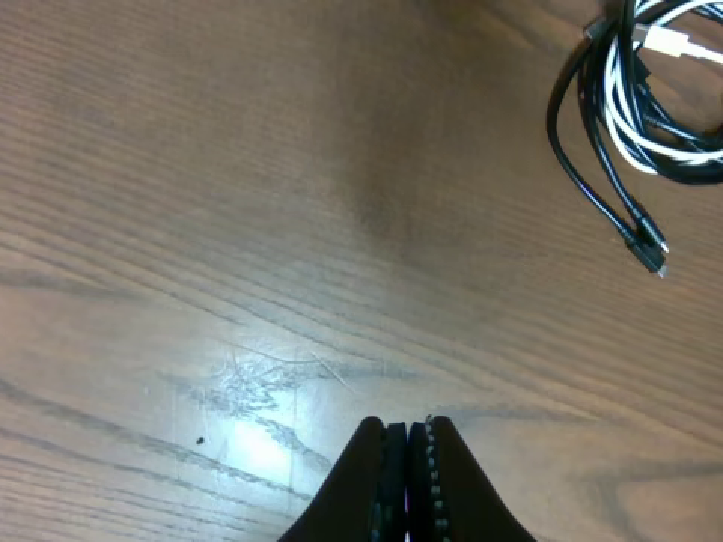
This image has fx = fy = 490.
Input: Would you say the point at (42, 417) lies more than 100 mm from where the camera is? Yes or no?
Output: yes
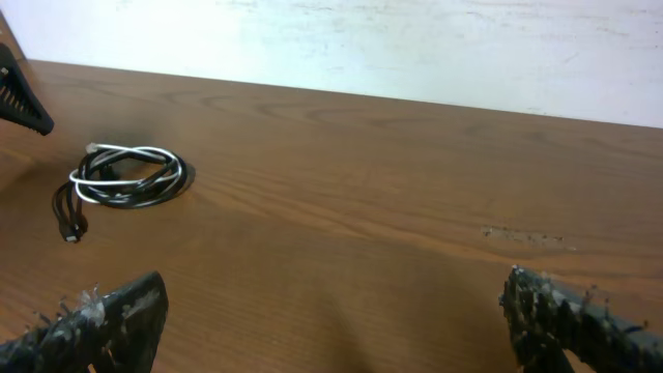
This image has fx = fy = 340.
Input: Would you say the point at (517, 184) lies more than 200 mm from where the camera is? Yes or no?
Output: yes
